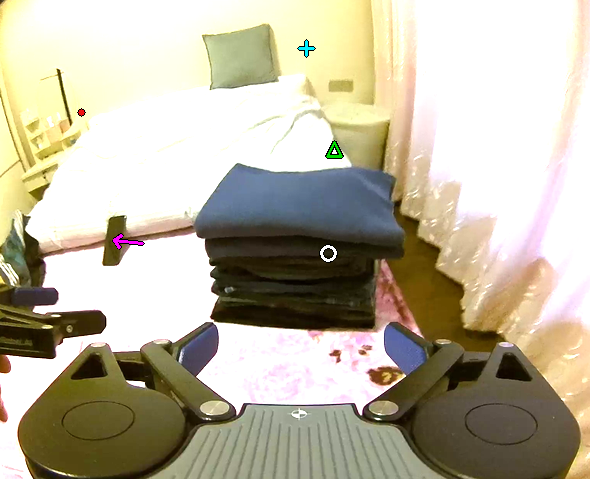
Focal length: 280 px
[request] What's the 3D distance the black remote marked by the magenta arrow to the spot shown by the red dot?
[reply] 134.7 cm
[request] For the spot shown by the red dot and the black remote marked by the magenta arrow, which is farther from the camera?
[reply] the spot shown by the red dot
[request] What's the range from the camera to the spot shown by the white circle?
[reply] 45.5 cm
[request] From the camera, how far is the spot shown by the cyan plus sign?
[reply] 146.1 cm
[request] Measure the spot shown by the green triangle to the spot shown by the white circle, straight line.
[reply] 65.0 cm
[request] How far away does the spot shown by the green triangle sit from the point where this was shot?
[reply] 99.6 cm
